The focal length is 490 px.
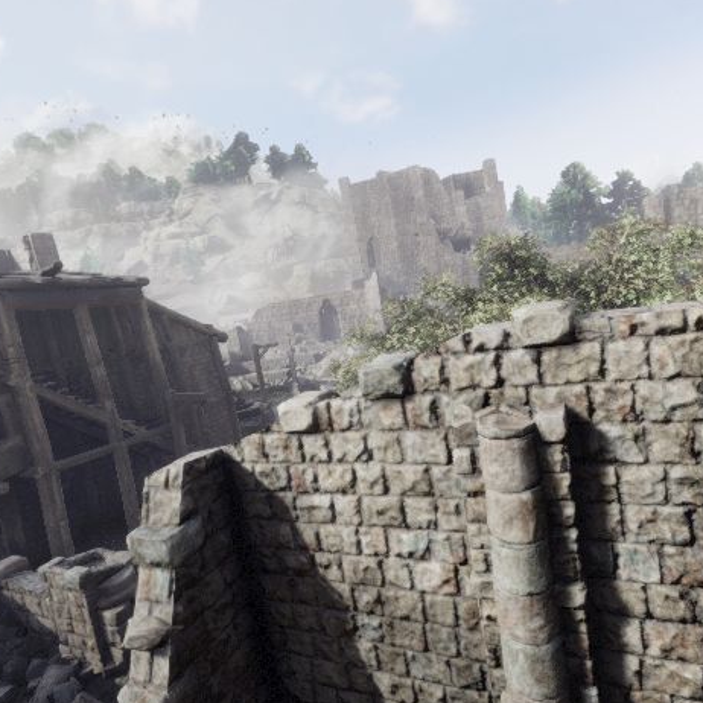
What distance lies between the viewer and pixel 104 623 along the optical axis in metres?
10.1

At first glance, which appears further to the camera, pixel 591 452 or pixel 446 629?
pixel 446 629

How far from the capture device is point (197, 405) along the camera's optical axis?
22.8 meters

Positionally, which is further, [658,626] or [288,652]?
[288,652]

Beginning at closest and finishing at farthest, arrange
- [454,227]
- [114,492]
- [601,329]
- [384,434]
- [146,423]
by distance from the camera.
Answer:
[601,329] < [384,434] < [114,492] < [146,423] < [454,227]

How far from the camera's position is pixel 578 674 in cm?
557

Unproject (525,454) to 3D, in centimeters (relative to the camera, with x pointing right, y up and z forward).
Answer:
(194, -114, 524)

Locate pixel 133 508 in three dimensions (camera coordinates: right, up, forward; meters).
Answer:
(-7.32, -5.35, 17.09)

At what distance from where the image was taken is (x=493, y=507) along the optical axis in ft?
17.9

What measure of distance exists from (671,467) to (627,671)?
2.68 metres

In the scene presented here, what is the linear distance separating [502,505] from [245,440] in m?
4.14

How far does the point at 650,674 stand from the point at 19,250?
1606 inches

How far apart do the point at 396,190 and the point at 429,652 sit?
6140 centimetres

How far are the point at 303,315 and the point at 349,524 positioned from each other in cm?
4028

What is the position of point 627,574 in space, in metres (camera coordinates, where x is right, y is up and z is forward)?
(3.23, -2.60, 5.39)

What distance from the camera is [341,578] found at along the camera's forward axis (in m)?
7.37

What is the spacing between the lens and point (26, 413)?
14792mm

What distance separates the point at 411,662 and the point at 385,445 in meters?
3.34

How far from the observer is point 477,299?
36.1ft

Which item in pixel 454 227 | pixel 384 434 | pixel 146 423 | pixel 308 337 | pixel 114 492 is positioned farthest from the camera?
pixel 454 227

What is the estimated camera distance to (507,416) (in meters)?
5.43

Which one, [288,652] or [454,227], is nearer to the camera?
[288,652]

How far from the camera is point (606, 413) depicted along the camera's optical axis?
17.1ft
